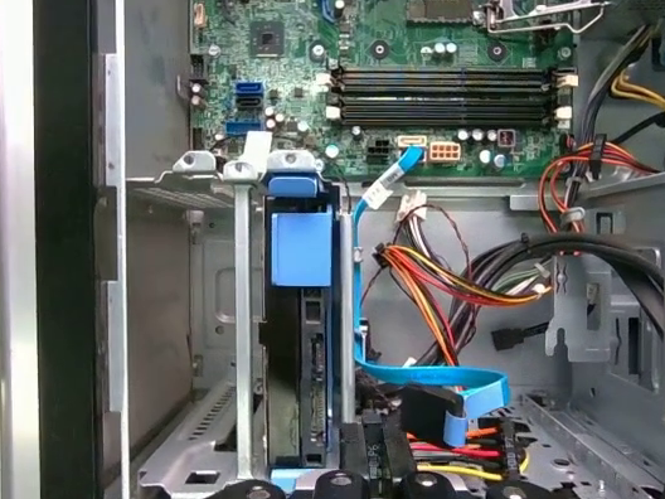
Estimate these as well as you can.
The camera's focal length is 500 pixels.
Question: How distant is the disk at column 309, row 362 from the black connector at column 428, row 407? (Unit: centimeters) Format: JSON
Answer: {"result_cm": 6.7}

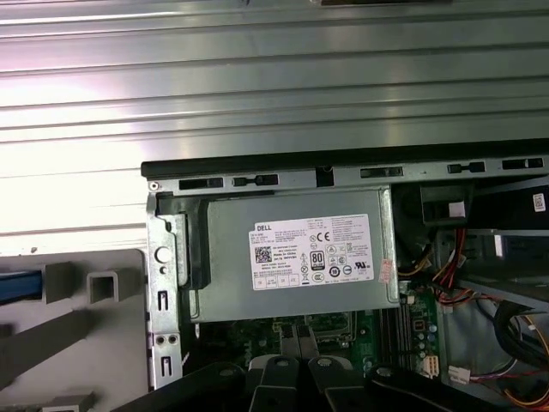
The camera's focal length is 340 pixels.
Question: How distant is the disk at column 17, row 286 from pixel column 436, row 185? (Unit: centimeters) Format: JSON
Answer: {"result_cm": 34.8}

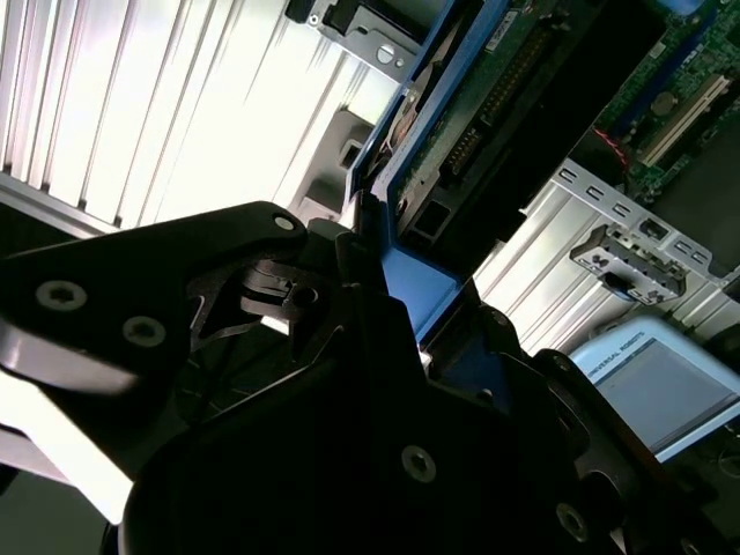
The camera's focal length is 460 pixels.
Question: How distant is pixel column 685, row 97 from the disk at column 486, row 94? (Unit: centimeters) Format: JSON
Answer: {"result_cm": 37.8}

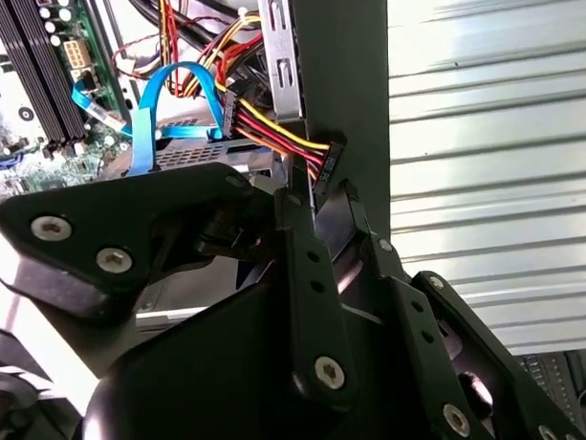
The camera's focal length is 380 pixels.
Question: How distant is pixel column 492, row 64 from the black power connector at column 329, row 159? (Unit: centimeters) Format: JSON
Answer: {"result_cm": 24.6}

